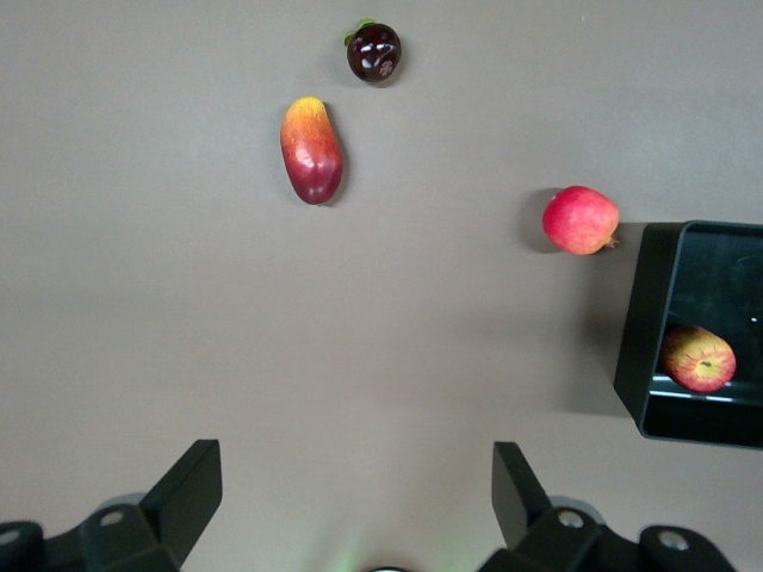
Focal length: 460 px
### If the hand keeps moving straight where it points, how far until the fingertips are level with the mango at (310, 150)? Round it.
37 cm

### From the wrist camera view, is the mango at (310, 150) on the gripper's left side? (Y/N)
Y

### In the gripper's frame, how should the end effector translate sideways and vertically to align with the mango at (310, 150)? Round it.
7 cm to the left, 19 cm up

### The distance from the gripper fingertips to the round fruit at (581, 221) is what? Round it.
42 cm

